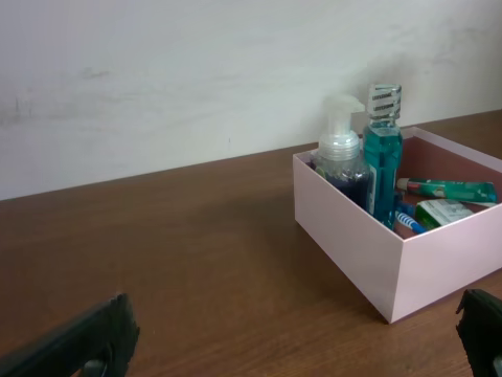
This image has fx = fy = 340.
The toothpaste tube located at (465, 192) is located 37.1cm from the end effector's fingertips.
